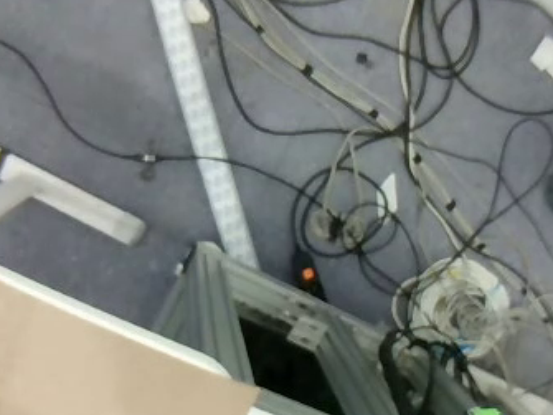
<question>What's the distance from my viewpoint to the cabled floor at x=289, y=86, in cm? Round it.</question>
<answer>128 cm</answer>
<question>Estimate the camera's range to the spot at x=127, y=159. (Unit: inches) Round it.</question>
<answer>49 in</answer>
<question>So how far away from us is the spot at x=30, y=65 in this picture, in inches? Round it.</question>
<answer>47 in</answer>
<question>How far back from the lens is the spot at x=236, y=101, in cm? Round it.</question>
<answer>127 cm</answer>
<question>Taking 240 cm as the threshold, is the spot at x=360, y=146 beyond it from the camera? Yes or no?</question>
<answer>No</answer>
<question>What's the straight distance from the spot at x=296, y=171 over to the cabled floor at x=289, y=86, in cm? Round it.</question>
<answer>18 cm</answer>
